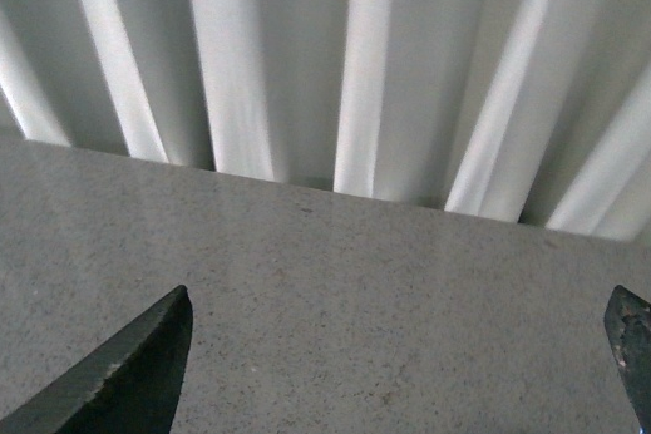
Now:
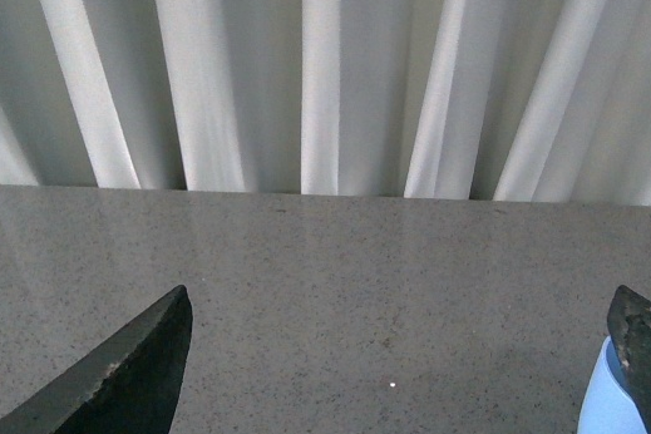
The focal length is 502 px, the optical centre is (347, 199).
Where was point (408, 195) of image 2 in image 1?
[449, 208]
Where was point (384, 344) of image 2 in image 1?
[384, 399]
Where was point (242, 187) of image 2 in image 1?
[271, 176]
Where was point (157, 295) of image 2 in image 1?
[159, 297]
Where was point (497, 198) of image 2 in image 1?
[551, 226]
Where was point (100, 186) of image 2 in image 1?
[130, 154]
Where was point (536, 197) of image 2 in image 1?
[597, 231]
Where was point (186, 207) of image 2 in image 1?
[209, 193]
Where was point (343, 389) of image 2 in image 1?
out of view
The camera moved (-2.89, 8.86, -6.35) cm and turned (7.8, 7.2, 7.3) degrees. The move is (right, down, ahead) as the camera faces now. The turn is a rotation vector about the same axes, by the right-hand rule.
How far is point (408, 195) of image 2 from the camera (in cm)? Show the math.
Match in image 1: (449, 208)
Lens distortion: small
Without the rotation = (449, 208) rotated by (-7.8, -7.2, -7.3) degrees = (390, 267)
Shift in y = 267 - 195 = 72 px
Pixels from centre = 267 - 199 = 68 px
Depth = (focal length · move down - pixels from centre · move ahead) / shift = (502 · 8.86 - 68 · (-6.35)) / 72 = (4447.72 - (-431.8)) / 72 = 4879.52 / 72 = 67.8 cm
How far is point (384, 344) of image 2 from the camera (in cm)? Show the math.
Match in image 1: (384, 399)
Lens distortion: small
Without the rotation = (384, 399) rotated by (-7.8, -7.2, -7.3) degrees = (352, 479)
Shift in y = 479 - 344 = 135 px
Pixels from centre = 479 - 199 = 280 px
Depth = (focal length · move down - pixels from centre · move ahead) / shift = (502 · 8.86 - 280 · (-6.35)) / 135 = (4447.72 - (-1778)) / 135 = 6225.72 / 135 = 46.1 cm
